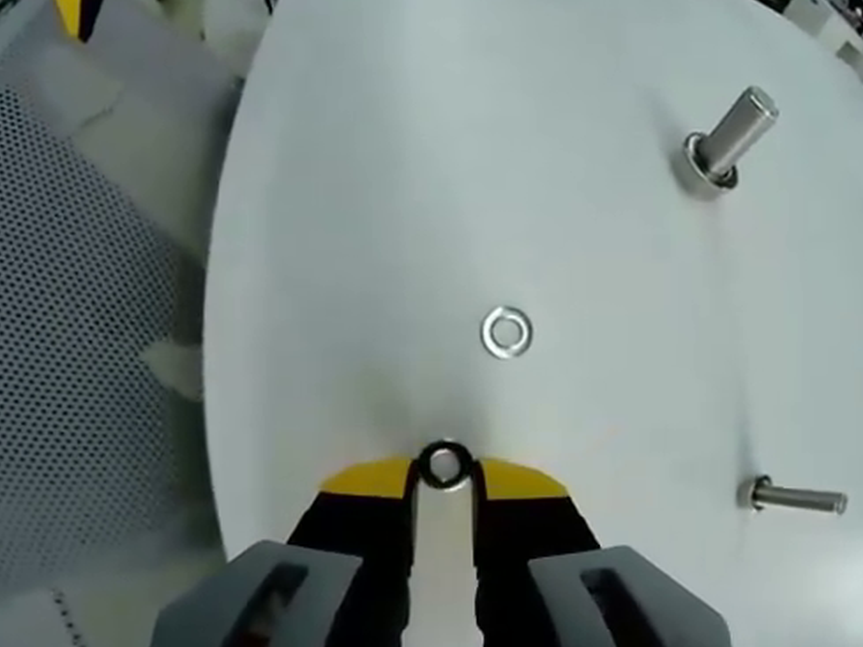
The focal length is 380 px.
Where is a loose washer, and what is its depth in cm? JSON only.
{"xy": [507, 330], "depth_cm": 13.4}
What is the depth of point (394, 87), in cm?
17.2
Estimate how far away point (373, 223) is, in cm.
14.8
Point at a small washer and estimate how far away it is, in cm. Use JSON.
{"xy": [447, 466], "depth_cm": 11.9}
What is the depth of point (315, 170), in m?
0.157
